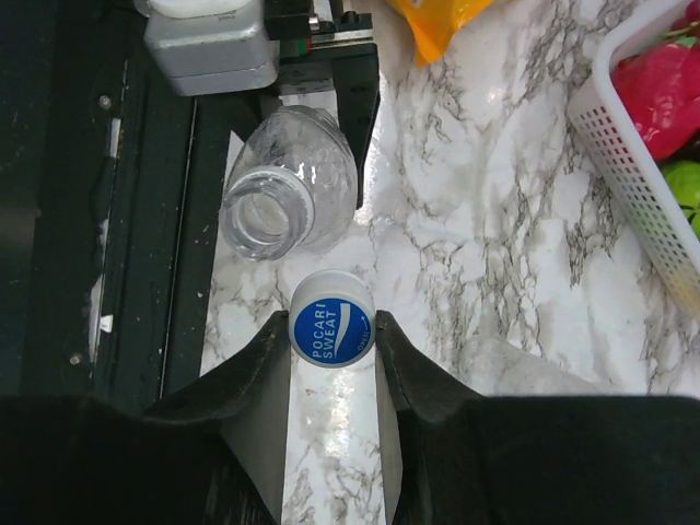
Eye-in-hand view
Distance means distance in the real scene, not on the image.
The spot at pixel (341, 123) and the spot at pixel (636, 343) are 44.1 centimetres apart.
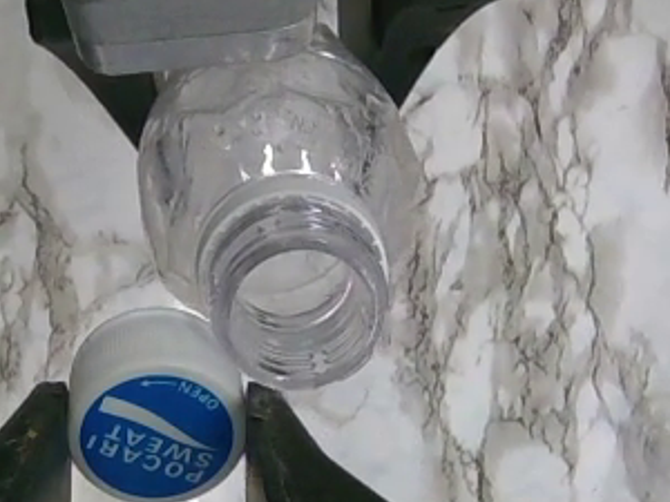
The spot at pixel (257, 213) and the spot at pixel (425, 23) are 9.5 centimetres apart.
